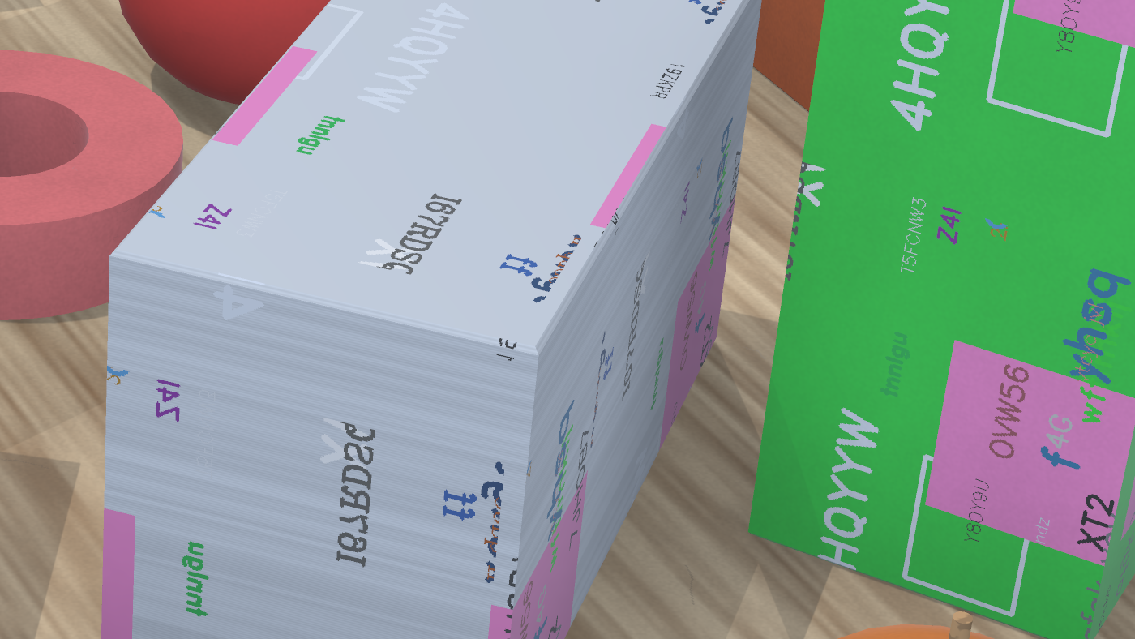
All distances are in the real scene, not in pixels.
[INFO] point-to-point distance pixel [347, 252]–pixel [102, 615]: 7.0 cm
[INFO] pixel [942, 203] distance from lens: 48.6 cm
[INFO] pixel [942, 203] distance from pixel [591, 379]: 6.0 cm
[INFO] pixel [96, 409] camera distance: 54.4 cm
